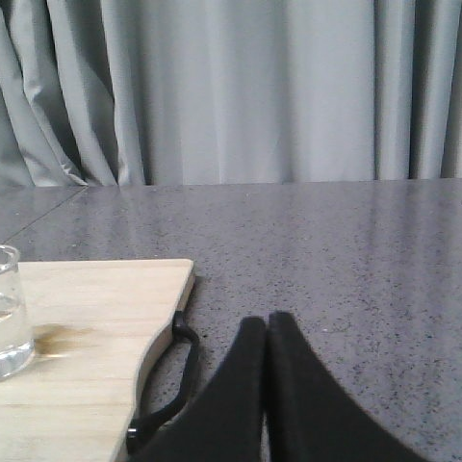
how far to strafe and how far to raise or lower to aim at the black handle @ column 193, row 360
left 4.3cm; down 10.0cm
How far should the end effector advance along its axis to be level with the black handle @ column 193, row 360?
12.9cm
